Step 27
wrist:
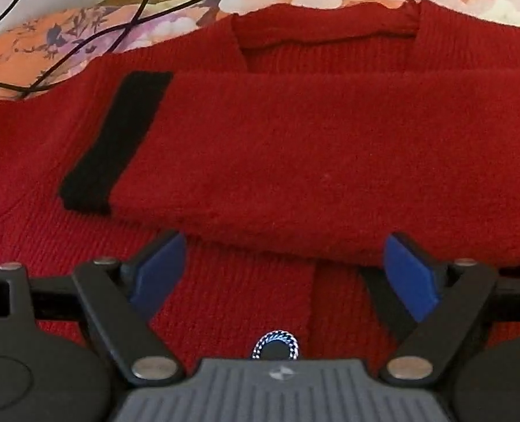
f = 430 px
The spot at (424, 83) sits 22.4 cm from the camera.
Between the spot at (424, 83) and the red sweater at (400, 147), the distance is 4.7 cm.
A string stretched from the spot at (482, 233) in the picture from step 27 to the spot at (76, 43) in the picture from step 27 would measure 36.6 cm.
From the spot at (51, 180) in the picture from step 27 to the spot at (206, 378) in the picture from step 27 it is 24.1 cm.
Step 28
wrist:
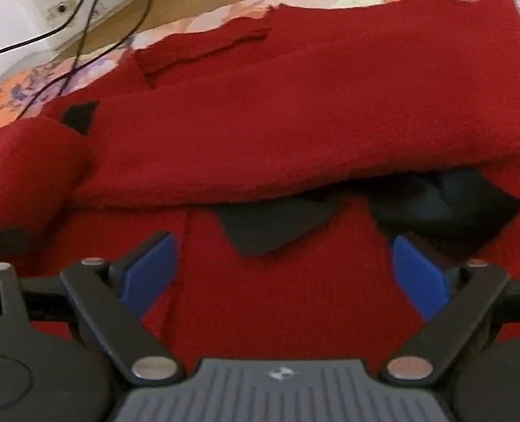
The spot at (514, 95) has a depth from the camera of 19.8 cm.
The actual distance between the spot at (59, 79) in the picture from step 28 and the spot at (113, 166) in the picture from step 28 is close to 20.6 cm.
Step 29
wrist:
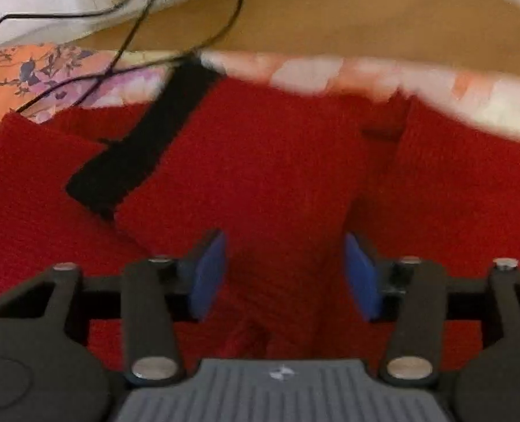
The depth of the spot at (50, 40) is 39.9 cm.
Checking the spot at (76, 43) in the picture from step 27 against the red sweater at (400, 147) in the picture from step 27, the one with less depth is the red sweater at (400, 147) in the picture from step 27.
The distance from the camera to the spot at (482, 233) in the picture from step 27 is 16.1 cm.
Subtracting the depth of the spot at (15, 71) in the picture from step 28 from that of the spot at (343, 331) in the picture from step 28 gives -30.2 cm.
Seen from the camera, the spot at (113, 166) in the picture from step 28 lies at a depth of 30.2 cm.
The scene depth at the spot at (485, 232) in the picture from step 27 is 16.0 cm.
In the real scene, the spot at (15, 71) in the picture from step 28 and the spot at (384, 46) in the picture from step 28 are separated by 48.3 cm, point to point.
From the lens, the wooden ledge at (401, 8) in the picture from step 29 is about 36.8 cm away.
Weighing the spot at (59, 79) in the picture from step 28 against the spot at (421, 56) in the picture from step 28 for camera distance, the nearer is the spot at (421, 56) in the picture from step 28.
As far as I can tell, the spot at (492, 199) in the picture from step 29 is 21.4 cm from the camera.
